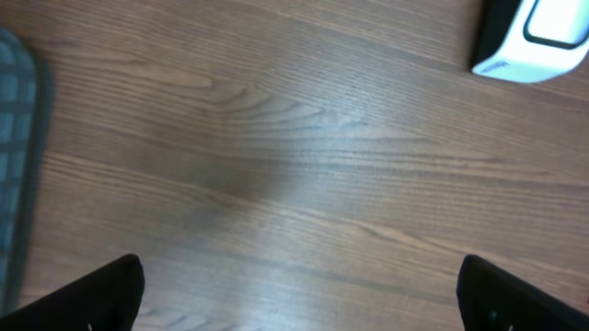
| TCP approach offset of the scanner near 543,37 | 10.2 inches |
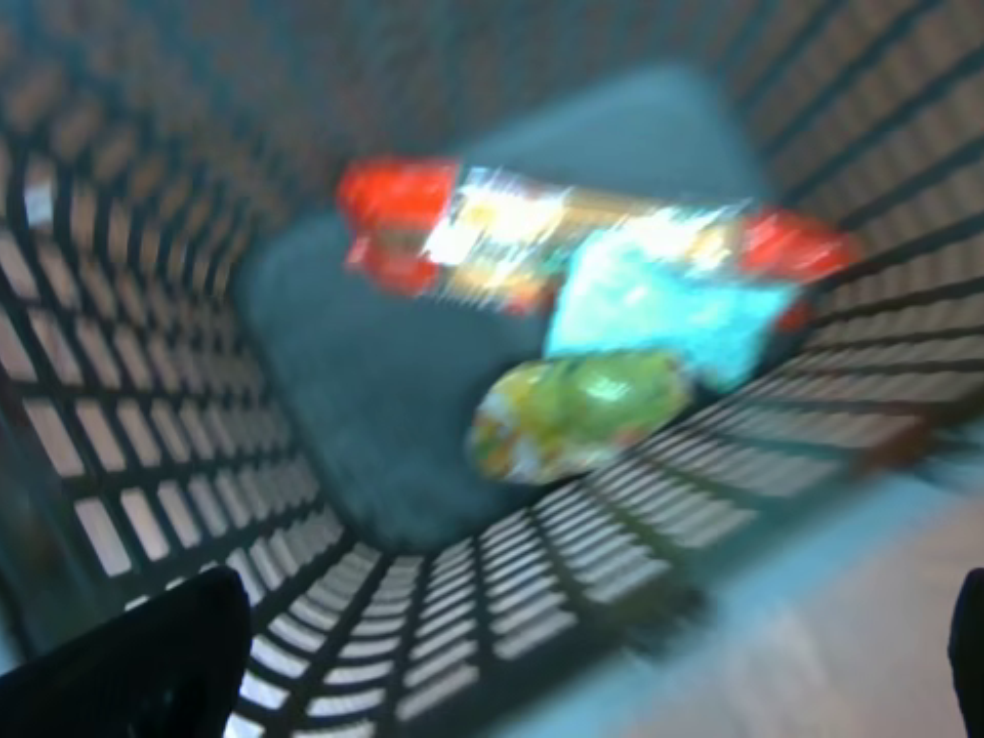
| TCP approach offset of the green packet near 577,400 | 11.5 inches |
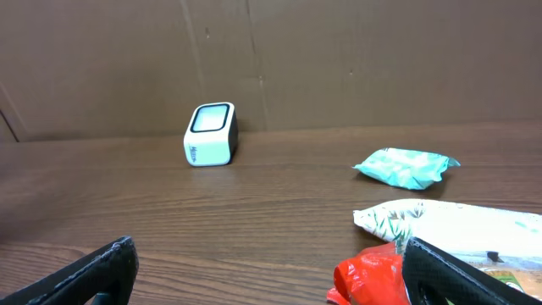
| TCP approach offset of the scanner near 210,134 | 16.2 inches |
